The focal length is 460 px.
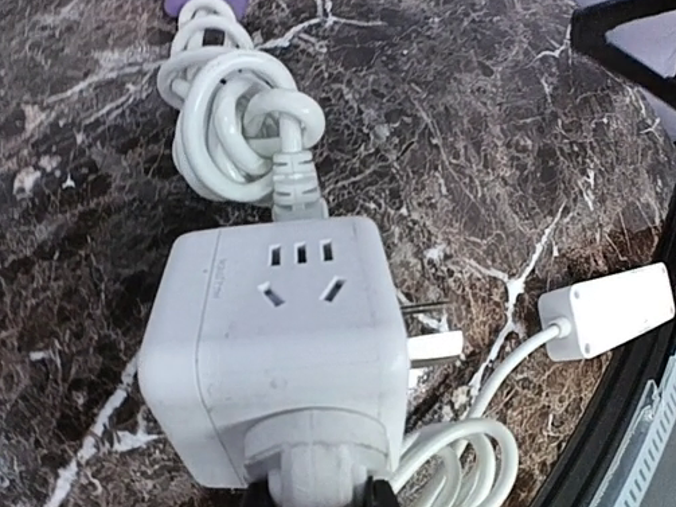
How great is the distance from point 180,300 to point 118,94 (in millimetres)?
170

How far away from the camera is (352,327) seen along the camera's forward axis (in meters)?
0.087

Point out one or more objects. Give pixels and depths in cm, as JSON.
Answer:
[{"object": "small white plug", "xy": [311, 474], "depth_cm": 8.0}]

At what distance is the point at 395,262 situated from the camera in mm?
254

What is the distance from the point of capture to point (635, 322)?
28.6 cm

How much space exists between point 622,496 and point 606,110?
1.218ft

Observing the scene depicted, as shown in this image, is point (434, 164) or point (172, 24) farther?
point (434, 164)

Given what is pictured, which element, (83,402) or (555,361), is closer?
(83,402)

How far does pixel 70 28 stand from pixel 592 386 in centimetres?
41.9

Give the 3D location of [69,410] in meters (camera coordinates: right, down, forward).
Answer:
(-0.116, 0.068, 0.168)

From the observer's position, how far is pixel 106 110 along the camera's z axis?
8.20 inches

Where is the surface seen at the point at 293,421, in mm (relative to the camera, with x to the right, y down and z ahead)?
(-8, 32, 84)

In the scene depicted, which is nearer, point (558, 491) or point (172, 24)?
point (172, 24)

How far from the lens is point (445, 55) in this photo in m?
0.323

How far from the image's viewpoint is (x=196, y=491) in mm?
182

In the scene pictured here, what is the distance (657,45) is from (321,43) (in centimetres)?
52.0

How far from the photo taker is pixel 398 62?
0.982 feet

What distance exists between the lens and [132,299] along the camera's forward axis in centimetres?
19.3
